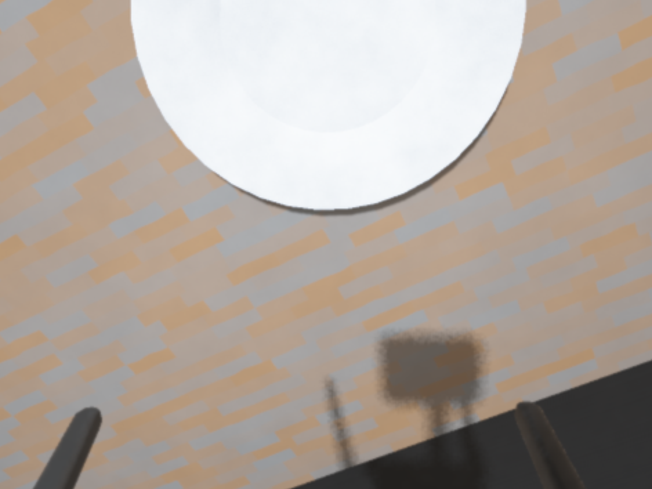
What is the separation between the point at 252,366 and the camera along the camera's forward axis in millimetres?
511

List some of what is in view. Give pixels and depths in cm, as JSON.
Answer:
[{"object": "plate", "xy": [328, 35], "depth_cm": 38.1}]

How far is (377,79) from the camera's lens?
1.295ft

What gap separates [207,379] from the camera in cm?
51.7

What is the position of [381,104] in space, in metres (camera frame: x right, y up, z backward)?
(0.036, 0.091, -0.402)

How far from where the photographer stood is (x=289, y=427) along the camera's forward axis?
0.546 metres

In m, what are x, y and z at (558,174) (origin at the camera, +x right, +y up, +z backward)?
(0.163, 0.049, -0.432)

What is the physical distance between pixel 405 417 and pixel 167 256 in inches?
10.04

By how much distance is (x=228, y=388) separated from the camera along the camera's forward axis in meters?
0.523

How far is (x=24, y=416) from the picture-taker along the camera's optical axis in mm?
535

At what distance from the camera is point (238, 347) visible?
50.1 cm

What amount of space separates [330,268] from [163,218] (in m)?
0.130

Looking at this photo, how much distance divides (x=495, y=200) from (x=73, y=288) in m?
0.327

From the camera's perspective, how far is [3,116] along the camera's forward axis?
1.333 ft
